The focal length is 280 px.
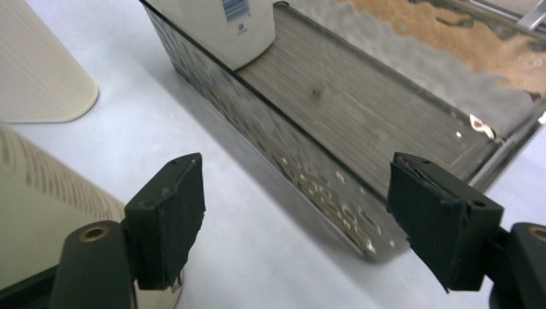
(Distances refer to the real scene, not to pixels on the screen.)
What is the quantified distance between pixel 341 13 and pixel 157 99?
0.634 ft

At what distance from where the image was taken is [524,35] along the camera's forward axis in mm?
170

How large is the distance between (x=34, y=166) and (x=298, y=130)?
103 mm

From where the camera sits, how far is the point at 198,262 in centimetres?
18.7

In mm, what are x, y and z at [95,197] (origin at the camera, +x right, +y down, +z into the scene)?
(-69, 17, 109)

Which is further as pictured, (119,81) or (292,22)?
(292,22)

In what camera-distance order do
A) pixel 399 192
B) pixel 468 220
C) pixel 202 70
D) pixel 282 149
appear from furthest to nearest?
pixel 202 70 > pixel 282 149 > pixel 399 192 > pixel 468 220

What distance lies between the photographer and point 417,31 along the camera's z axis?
219 mm

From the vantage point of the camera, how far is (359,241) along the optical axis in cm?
17.1

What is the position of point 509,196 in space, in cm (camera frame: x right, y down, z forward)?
(16.6, 3.0, 19.5)

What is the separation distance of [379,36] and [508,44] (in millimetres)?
98

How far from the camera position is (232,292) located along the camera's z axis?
17.6 cm

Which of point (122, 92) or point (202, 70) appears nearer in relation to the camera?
point (202, 70)

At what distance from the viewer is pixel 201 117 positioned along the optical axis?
0.247 metres

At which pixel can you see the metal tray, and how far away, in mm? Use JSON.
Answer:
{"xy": [359, 121], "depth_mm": 233}

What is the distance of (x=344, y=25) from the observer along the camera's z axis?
274 mm

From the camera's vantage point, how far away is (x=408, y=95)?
243mm

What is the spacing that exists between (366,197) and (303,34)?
8.62 inches
